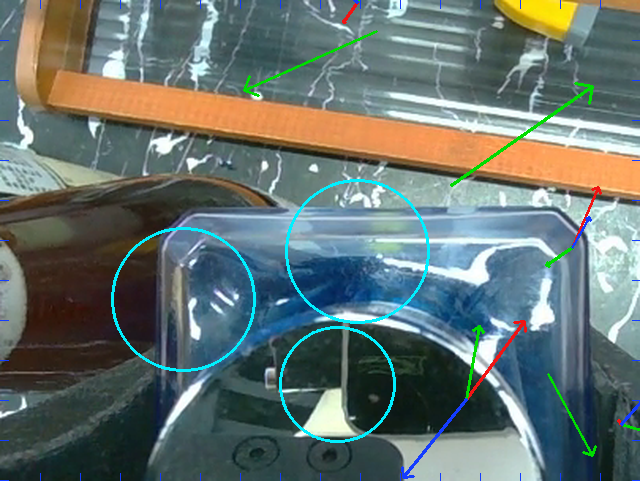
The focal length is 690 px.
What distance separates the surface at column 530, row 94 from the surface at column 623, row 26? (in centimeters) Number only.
6.2
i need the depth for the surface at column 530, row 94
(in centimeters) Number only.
35.2
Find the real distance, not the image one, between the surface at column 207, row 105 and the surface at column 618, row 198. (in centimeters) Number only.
21.9
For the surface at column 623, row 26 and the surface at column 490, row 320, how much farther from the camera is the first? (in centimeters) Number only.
24.6
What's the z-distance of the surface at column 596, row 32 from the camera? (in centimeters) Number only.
34.6
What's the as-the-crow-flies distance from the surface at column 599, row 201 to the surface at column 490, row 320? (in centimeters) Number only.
27.8
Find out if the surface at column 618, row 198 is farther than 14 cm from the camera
Yes
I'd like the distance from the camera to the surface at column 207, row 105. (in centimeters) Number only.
36.1
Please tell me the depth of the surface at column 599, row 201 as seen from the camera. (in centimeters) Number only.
34.5
